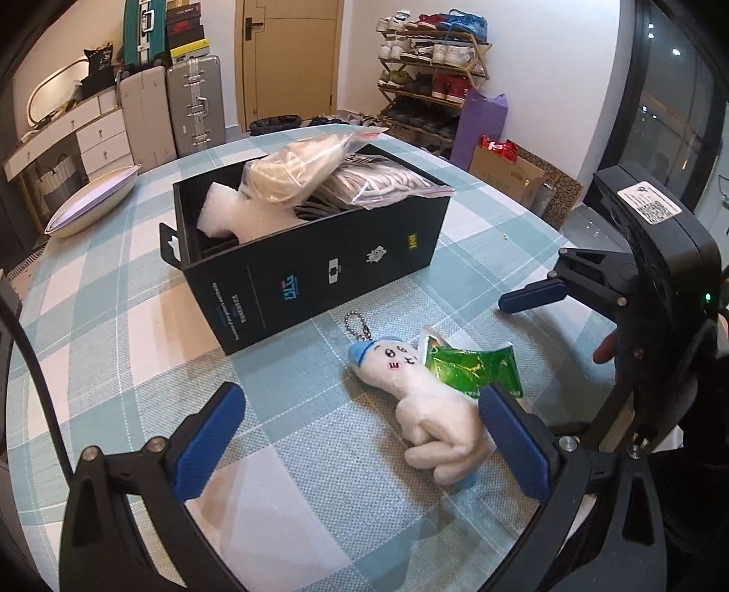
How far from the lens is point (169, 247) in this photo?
0.457 feet

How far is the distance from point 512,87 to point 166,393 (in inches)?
68.04

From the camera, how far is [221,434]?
0.083 meters

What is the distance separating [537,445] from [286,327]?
6.08 inches

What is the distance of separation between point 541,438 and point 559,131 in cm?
154.8

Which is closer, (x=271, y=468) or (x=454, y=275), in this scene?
(x=271, y=468)

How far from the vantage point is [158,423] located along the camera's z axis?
4.83 inches

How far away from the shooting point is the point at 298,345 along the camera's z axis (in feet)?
0.565

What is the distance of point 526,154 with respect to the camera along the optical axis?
1.120 meters

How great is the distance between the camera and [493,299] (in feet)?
0.705

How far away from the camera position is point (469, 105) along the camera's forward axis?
1045mm

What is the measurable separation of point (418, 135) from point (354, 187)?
5.804ft

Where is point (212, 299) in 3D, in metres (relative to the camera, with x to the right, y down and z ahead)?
(-0.076, -0.002, 0.126)

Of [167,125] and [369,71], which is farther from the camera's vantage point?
[369,71]

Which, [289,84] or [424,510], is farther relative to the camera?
[289,84]

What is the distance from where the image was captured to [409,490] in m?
0.119

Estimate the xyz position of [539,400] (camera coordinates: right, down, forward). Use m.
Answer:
(0.121, 0.067, 0.156)

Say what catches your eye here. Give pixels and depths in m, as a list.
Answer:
- white plush toy [421, 401]: 0.121 m
